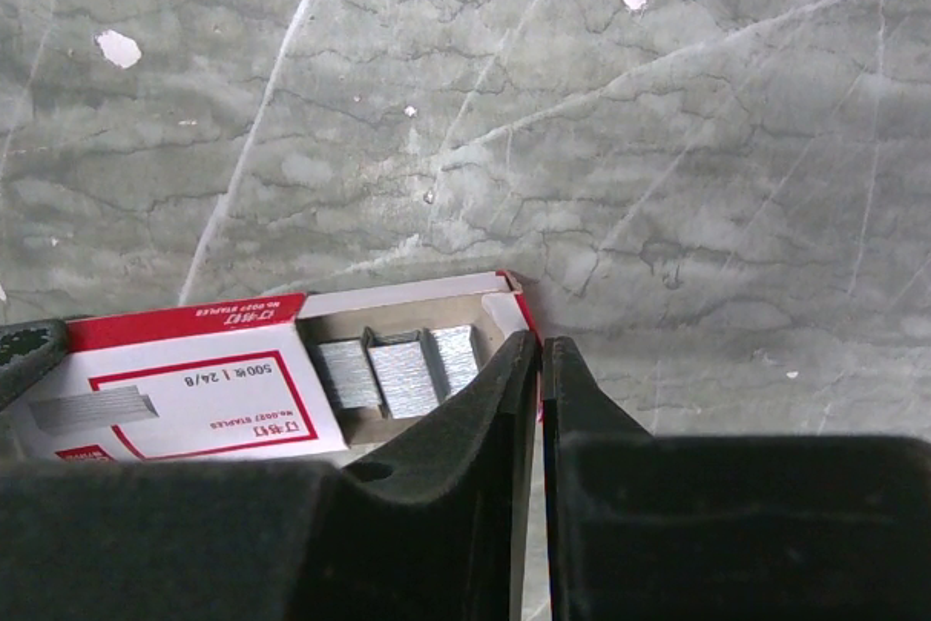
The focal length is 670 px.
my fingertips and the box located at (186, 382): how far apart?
Around 0.078 m to the box located at (186, 382).
